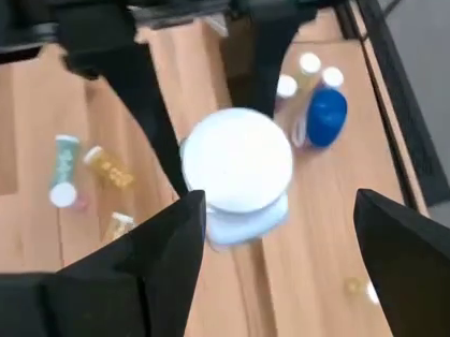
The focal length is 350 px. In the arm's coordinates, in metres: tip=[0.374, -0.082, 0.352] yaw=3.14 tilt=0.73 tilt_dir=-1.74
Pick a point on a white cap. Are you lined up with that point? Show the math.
White cap: pixel (236, 160)
Where the gripper would land, going straight down: (273, 210)
Error right in the picture ≈ -0.013 m
Error up in the picture ≈ 0.017 m
Picture right, in the arm's axes = (cos(yaw), sin(yaw)) = (cos(3.14), sin(3.14)) = (-1.000, 0.002)
Picture up, in the arm's axes = (-sin(yaw), cos(yaw)) = (-0.002, -1.000)
Move = error right × picture right + error up × picture up = -0.013 × (-1.000, 0.002) + 0.017 × (-0.002, -1.000) = (0.013, -0.017) m
Goal = tip + move = (0.374, -0.082) + (0.013, -0.017) = (0.387, -0.099) m
Length of the move = √(0.013² + (-0.017)²) = 0.021 m
Lined up (within 0.02 m)? 0.021 ≥ 0.02, so no
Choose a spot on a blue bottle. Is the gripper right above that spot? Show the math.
Blue bottle: pixel (327, 117)
Where the gripper would land, going straight down: (273, 210)
Error right in the picture ≈ 0.106 m
Error up in the picture ≈ 0.137 m
Picture right, in the arm's axes = (cos(yaw), sin(yaw)) = (cos(3.14), sin(3.14)) = (-1.000, 0.002)
Picture up, in the arm's axes = (-sin(yaw), cos(yaw)) = (-0.002, -1.000)
Move = error right × picture right + error up × picture up = 0.106 × (-1.000, 0.002) + 0.137 × (-0.002, -1.000) = (-0.106, -0.137) m
Goal = tip + move = (0.374, -0.082) + (-0.106, -0.137) = (0.268, -0.219) m
Length of the move = √((-0.106)² + (-0.137)²) = 0.173 m
Lined up (within 0.02 m)? 0.173 ≥ 0.02, so no
